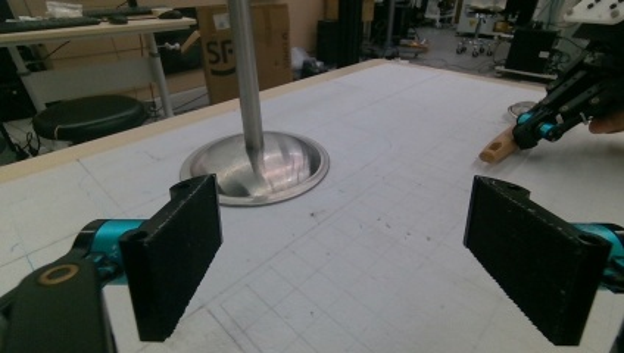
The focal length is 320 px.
The point at [346, 59] has a depth from the camera of 5 feet.
From the lens, the handle at [498, 146] is about 1 foot away.
The distance from the camera to the point at [262, 63] is 6 feet.
Between the handle at [498, 146] and the point at [164, 103], the distance is 6 feet.
In this photo, of the point at [164, 103] and the point at [352, 306], the one closer to the camera is the point at [352, 306].
